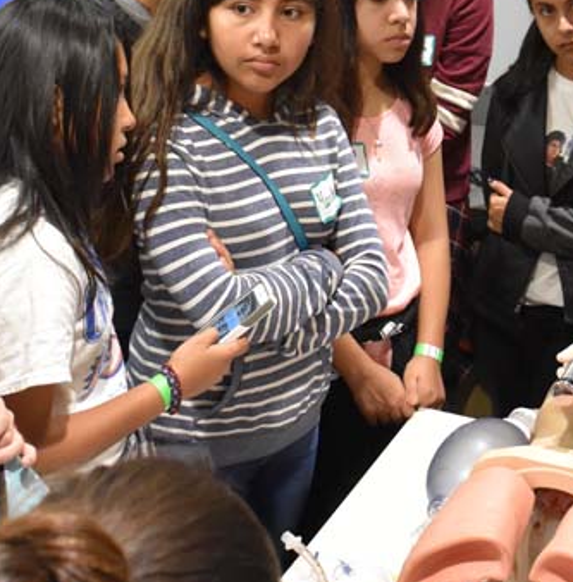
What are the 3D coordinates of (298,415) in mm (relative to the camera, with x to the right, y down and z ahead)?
(18, 191, 1966)

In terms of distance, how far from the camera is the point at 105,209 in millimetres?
1790

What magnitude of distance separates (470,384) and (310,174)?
1.22 meters

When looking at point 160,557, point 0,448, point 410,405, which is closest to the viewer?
point 160,557

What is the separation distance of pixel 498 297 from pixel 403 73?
55 cm

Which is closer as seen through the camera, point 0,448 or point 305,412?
point 0,448

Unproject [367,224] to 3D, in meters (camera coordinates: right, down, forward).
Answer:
(0.12, -0.10, 1.96)

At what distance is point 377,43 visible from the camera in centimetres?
220

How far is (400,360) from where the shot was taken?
2.44 meters

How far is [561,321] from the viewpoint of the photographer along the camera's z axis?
255 centimetres

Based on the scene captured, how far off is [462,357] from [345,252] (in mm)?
924

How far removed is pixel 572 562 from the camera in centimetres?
130

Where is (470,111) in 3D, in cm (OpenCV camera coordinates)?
(38, -37, 267)

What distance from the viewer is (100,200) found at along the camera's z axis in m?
1.67

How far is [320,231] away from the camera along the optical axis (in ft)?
6.34

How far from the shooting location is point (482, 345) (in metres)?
2.72

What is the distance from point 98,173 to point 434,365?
100cm

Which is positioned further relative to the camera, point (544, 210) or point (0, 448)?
point (544, 210)

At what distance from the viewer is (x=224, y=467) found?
6.31 feet

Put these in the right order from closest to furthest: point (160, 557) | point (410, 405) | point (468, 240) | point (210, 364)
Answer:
point (160, 557), point (210, 364), point (410, 405), point (468, 240)

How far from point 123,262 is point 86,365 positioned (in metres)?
0.33

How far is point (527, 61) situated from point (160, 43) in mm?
961

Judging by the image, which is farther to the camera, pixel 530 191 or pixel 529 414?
pixel 530 191
